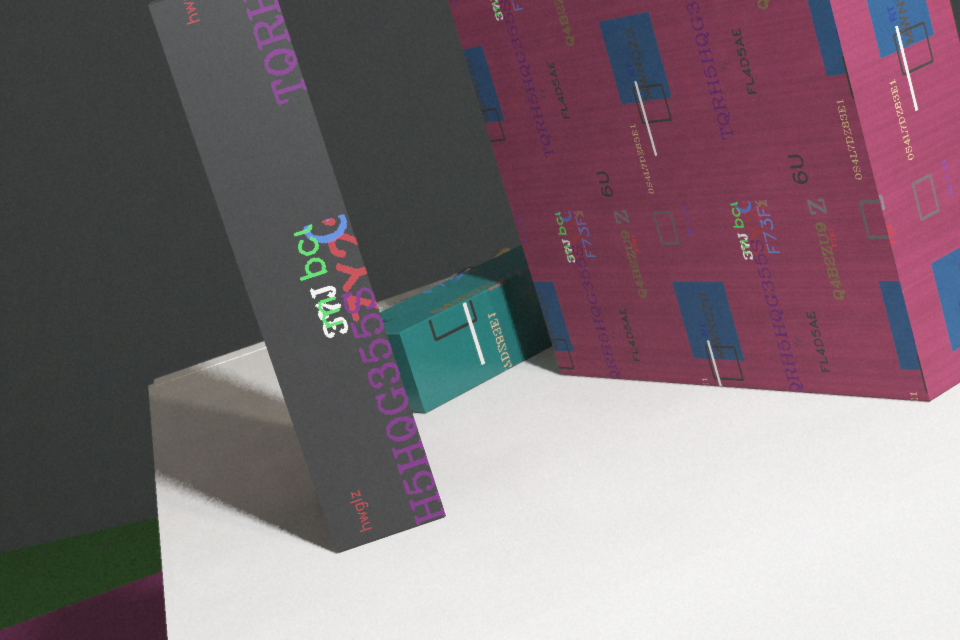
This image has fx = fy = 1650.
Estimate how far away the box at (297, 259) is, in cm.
54.5
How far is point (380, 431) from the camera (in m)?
0.555
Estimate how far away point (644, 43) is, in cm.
57.3
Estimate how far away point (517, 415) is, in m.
0.653
